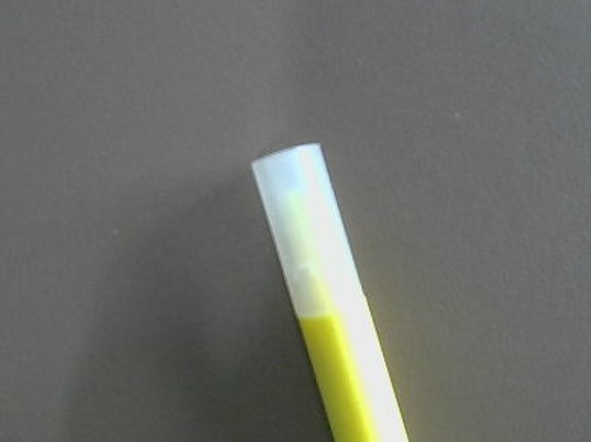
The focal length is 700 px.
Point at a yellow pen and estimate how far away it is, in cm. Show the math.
Location: (360, 426)
Edges: (317, 386), (387, 365)
Apparent size = sqrt((387 - 317)^2 + (386 - 365)^2) = 73 px
True size: about 1.6 cm
Depth = focal length * true size / apparent size = 700 * 1.6 / 73 = 15.3 cm
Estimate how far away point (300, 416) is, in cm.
16.1
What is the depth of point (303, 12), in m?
0.159
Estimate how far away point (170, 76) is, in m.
0.159
